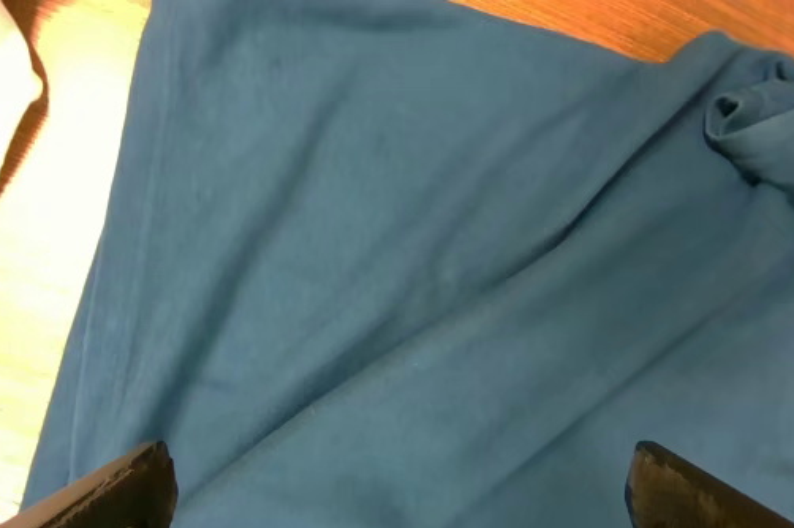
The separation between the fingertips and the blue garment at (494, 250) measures 20.9 centimetres.
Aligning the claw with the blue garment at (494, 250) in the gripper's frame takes 5.1 centimetres right and 3.8 centimetres down.
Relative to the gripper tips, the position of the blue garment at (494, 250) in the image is higher.
